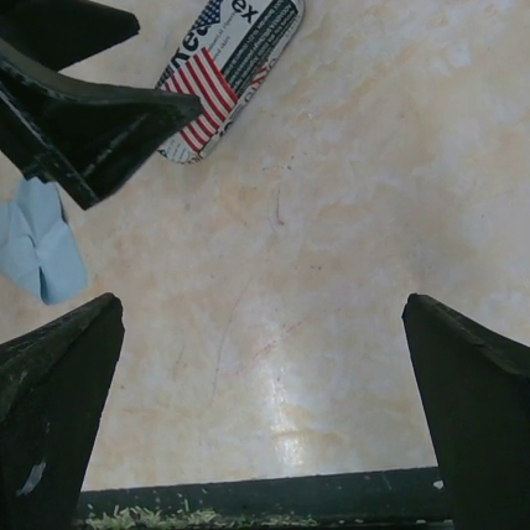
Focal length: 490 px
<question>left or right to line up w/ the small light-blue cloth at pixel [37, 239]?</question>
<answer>Left.</answer>
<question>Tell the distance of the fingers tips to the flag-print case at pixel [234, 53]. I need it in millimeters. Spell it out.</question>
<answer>Two hundred forty-one millimetres.</answer>
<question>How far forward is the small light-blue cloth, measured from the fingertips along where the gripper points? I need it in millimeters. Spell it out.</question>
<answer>Two hundred twenty-seven millimetres.</answer>
